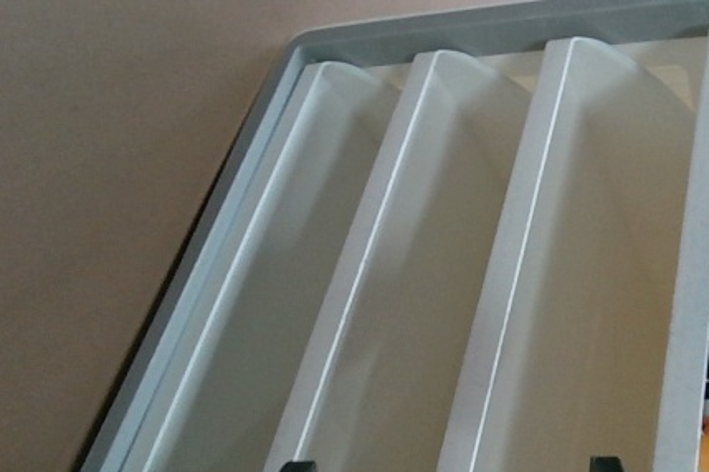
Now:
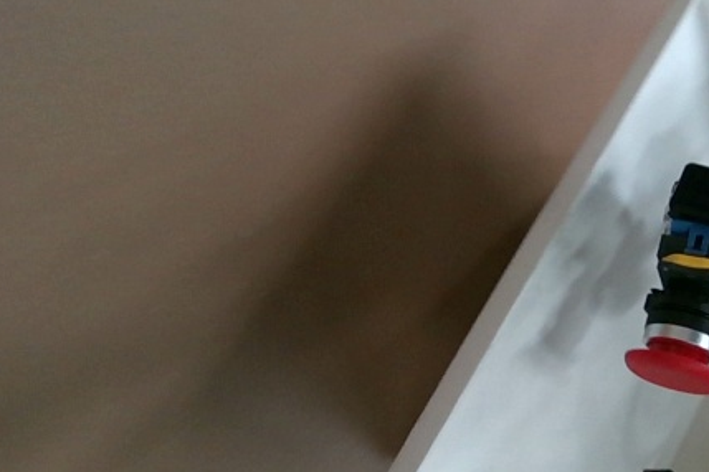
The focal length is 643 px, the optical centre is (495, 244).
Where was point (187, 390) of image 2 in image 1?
out of view
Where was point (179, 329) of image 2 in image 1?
out of view
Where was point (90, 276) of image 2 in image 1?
out of view
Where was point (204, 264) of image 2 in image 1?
out of view
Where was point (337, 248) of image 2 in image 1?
out of view
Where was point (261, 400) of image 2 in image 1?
out of view
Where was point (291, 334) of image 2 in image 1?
out of view
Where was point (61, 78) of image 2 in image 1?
out of view
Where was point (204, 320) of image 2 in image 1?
out of view
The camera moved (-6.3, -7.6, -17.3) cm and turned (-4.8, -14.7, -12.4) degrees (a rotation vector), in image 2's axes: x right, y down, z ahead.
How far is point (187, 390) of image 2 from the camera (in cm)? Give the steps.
Match in image 1: out of view, so can't triangulate
Depth ≈ 31.2 cm
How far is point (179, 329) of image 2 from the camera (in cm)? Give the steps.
Match in image 1: out of view, so can't triangulate
Depth ≈ 30.0 cm
